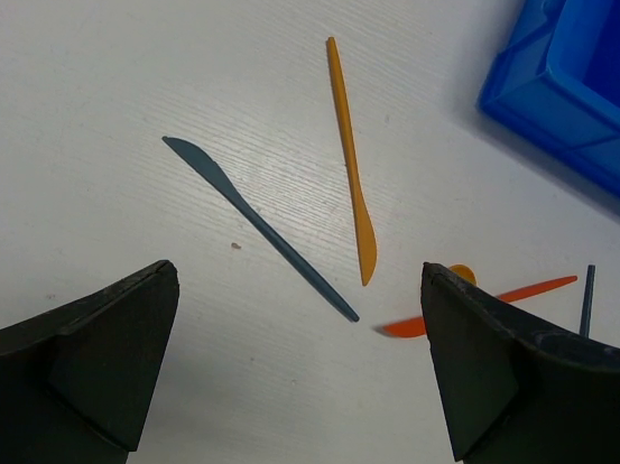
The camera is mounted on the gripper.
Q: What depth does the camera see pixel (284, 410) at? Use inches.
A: Roughly 12.3 in.
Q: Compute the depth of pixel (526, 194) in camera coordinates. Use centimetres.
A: Pixel (526, 194) sits about 37.1 cm away.
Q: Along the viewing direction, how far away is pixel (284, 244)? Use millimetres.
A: It's roughly 316 mm from the lens.
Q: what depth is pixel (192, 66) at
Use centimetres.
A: Close to 30.8 cm.
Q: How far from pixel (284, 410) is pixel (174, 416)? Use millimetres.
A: Somewhere around 74 mm.
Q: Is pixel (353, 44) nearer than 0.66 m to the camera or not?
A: yes
